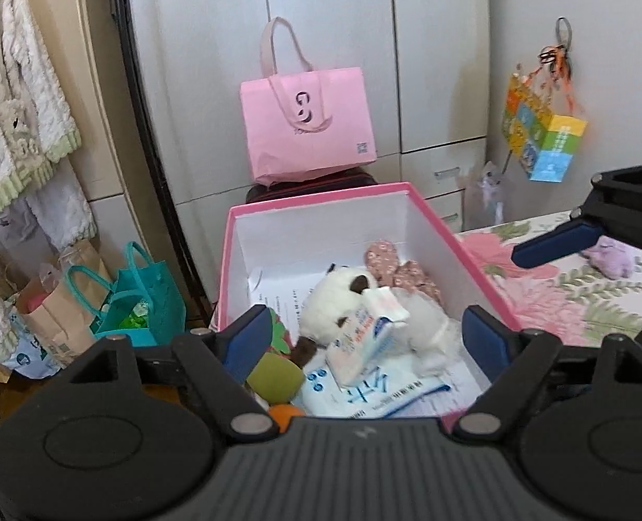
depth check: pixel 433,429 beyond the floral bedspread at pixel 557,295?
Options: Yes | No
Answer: No
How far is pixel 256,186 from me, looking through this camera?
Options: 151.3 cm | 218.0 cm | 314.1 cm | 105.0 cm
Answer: 105.0 cm
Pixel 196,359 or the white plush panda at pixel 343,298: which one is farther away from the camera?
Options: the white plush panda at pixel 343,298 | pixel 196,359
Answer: the white plush panda at pixel 343,298
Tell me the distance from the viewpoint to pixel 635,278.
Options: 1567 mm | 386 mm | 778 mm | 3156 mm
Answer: 386 mm
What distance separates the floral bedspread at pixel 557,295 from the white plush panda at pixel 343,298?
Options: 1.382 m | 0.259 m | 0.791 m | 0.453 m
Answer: 0.259 m
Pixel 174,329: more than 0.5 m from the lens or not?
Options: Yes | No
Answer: Yes
